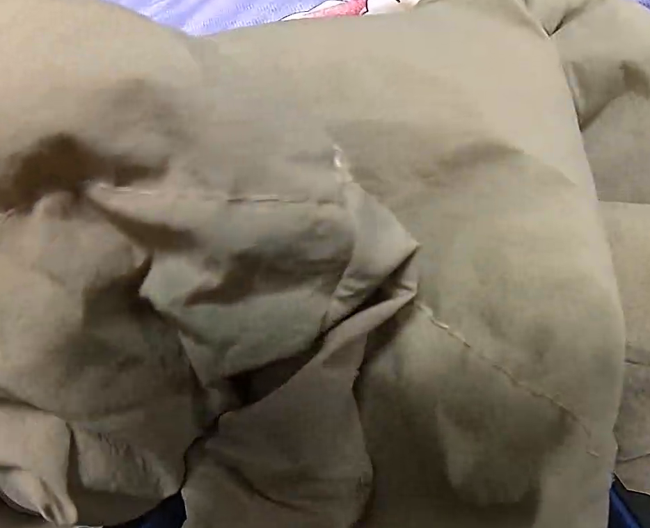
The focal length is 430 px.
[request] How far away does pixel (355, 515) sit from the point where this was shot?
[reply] Around 7.9 cm.
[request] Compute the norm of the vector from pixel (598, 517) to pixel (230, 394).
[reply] 8.5 cm or so.
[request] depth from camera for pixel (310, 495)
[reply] It's about 7.9 cm away.
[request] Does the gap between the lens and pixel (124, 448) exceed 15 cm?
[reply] no
